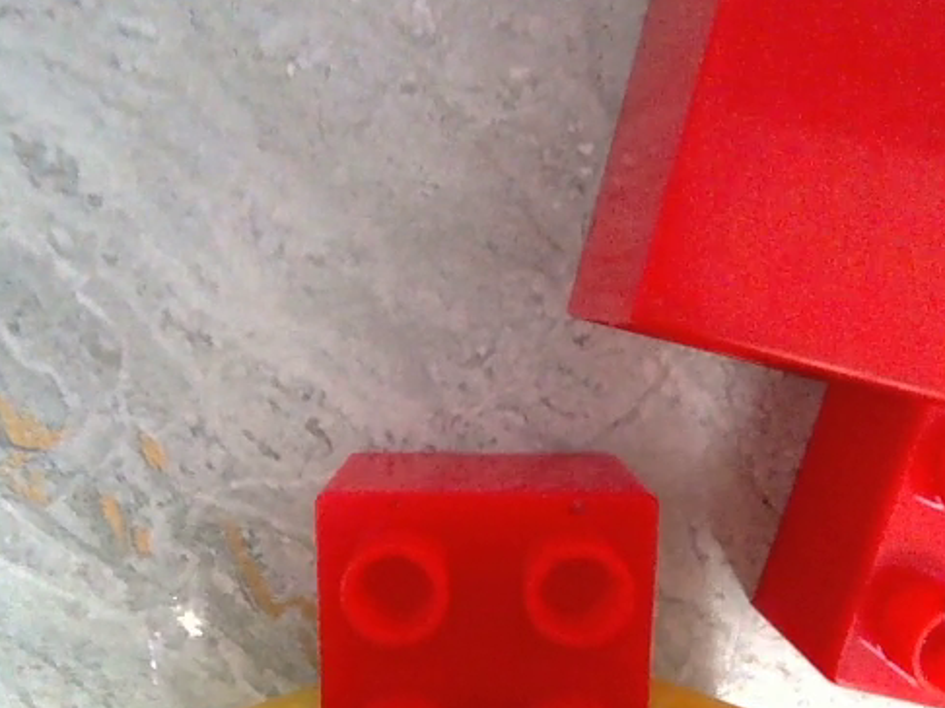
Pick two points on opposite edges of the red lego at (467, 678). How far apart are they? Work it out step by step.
Real span ≈ 3.0 cm
Edge pixels: (323, 678), (648, 678)
Span in pixels = 648 − 323 = 325 px
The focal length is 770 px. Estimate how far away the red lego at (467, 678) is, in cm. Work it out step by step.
Distance = focal length × real span / span in pixels = 770 × 3.0 / 325 = 7.1 cm
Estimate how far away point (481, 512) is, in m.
0.069
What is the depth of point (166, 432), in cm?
8.7
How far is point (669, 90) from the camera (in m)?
0.061
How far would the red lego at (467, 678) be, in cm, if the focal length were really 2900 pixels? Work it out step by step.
Distance = focal length × real span / span in pixels = 2900 × 3.0 / 325 = 26.8 cm
